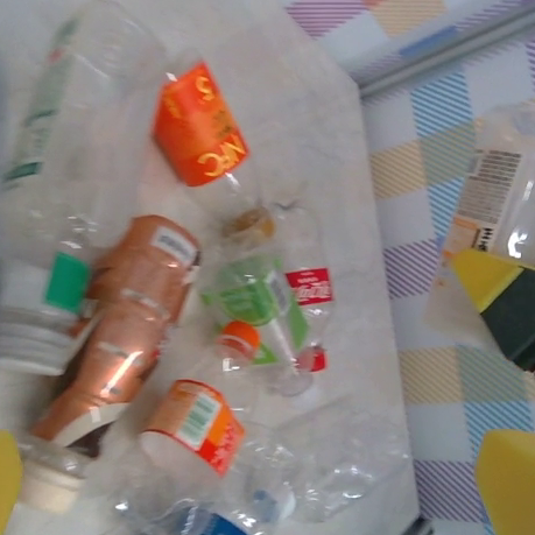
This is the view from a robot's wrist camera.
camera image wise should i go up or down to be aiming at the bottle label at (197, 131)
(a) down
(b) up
(b) up

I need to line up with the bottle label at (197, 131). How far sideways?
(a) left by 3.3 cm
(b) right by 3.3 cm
(a) left by 3.3 cm

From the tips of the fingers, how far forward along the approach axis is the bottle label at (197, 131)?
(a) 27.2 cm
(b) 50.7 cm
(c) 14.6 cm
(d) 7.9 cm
(a) 27.2 cm

